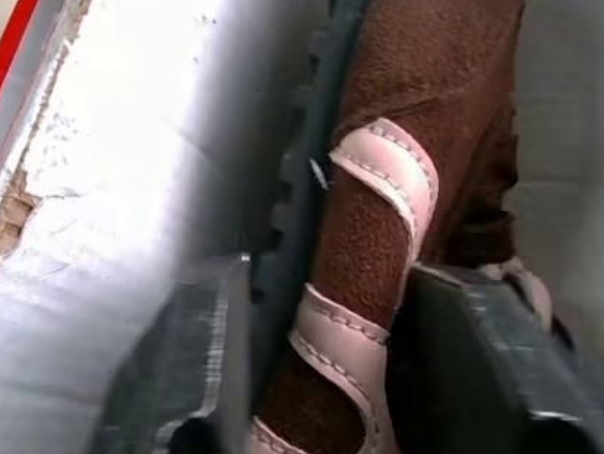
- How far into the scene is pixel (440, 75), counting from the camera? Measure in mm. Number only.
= 103
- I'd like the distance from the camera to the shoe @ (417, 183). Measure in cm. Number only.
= 9.8
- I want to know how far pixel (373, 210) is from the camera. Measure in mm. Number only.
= 97
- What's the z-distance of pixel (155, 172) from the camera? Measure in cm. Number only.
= 11.5
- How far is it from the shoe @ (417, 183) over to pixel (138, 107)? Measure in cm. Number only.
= 5.4
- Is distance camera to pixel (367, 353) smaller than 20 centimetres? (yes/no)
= yes
